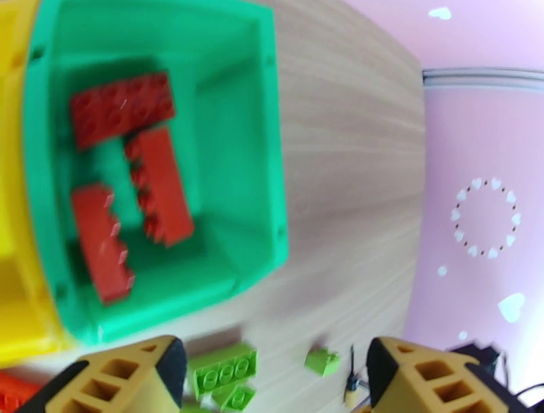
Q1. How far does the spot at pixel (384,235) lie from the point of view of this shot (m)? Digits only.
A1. 0.395

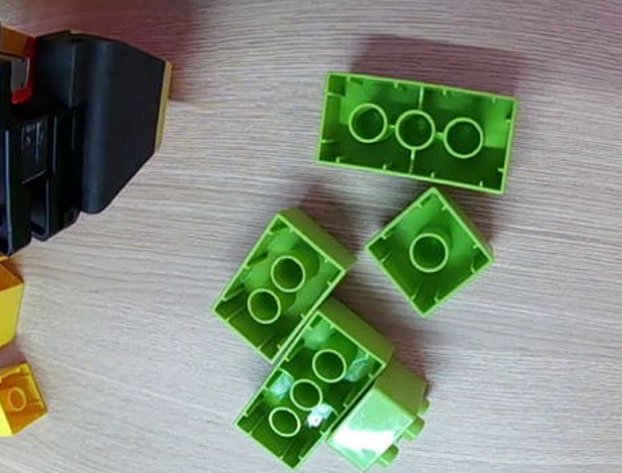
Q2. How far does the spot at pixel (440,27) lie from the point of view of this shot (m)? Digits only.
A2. 0.193

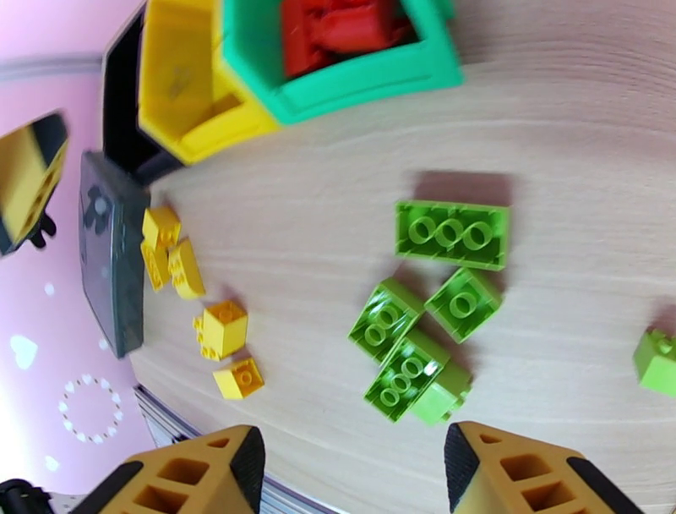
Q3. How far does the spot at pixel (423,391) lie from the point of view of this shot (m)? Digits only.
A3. 0.209

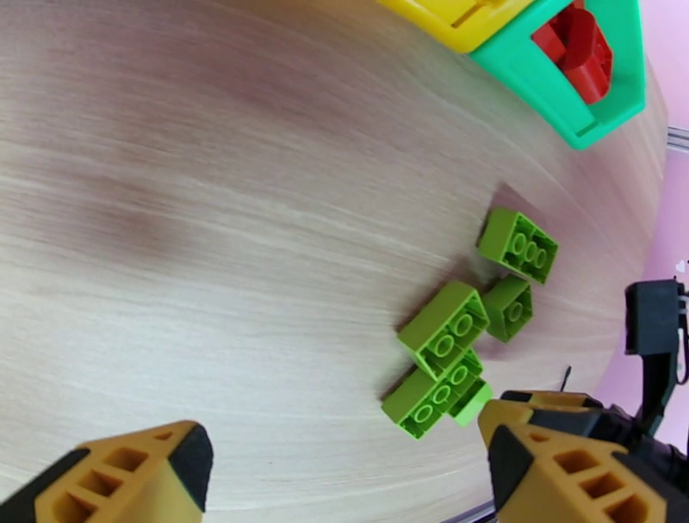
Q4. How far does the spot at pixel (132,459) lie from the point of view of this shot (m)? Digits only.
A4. 0.068

